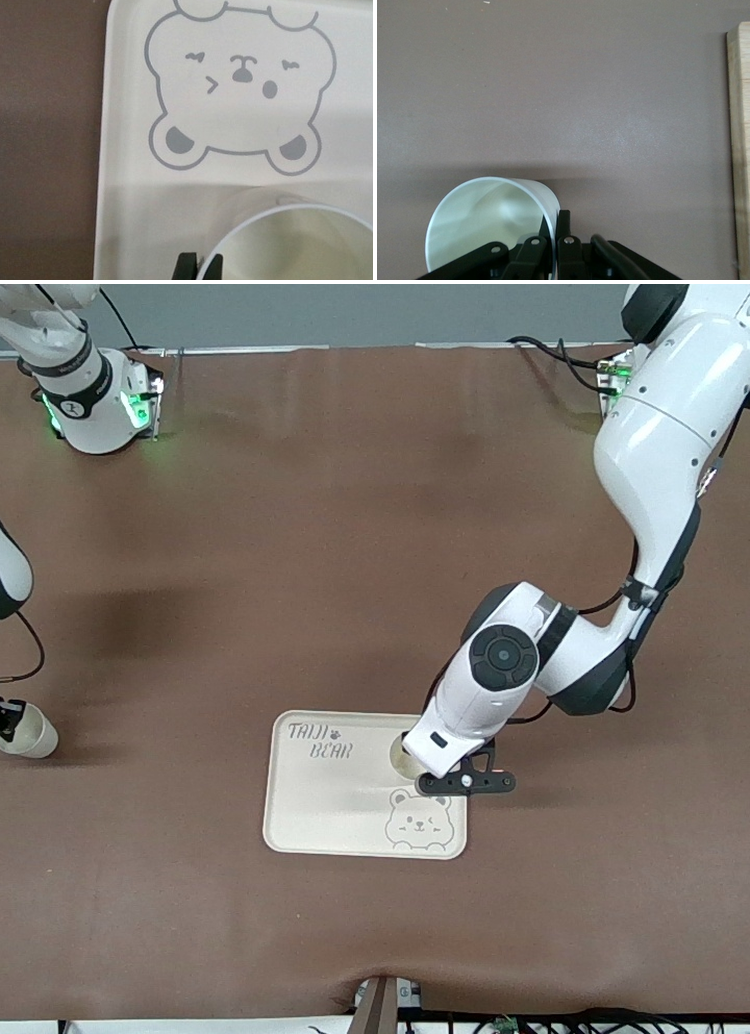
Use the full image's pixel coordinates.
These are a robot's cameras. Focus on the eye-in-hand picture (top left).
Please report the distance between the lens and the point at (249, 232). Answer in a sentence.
The distance from the camera to the point at (249, 232) comes out to 21 cm.
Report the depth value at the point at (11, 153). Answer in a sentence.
The image puts the point at (11, 153) at a depth of 21 cm.
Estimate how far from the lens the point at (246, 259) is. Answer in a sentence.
In camera coordinates, the point at (246, 259) has a depth of 21 cm.
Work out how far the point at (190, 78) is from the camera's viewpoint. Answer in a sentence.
Measured from the camera, the point at (190, 78) is 20 cm away.
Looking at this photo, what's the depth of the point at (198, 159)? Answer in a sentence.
Measured from the camera, the point at (198, 159) is 21 cm away.
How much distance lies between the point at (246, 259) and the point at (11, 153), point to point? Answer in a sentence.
Measured point to point, the point at (246, 259) and the point at (11, 153) are 14 cm apart.
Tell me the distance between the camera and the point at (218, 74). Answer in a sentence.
The distance from the camera to the point at (218, 74) comes out to 20 cm.
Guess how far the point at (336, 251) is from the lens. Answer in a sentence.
Measured from the camera, the point at (336, 251) is 20 cm away.
